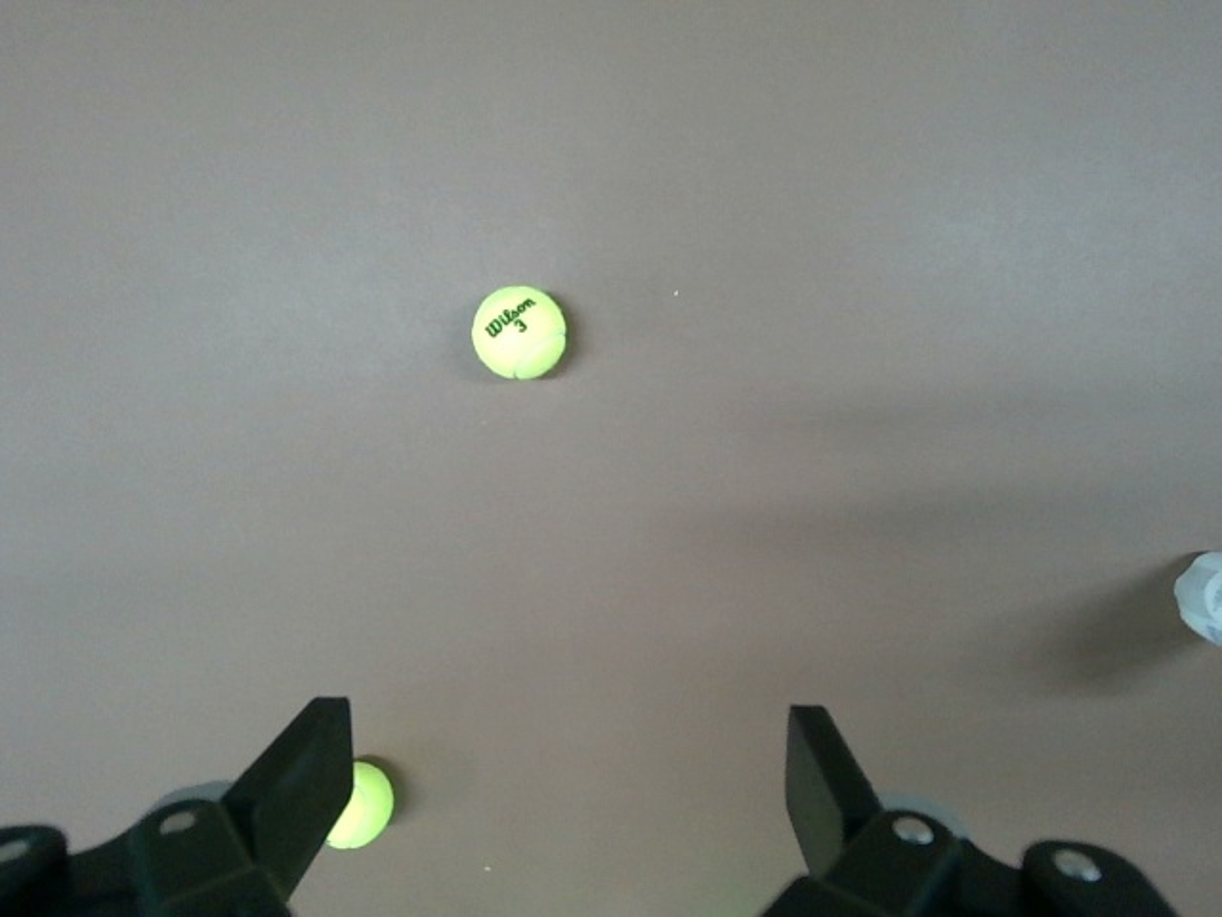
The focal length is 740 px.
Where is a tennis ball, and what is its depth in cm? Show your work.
Pixel: (520, 339)
Opposite edges: (472, 333), (566, 333)
Size in pixels = 566 - 472 = 94 px
Actual size ~ 6.8 cm
Distance from the camera = focal length * actual size / size in pixels = 740 * 6.8 / 94 = 53.5 cm
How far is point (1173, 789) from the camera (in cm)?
63.6
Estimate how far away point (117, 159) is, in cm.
57.2
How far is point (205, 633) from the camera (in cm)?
63.5
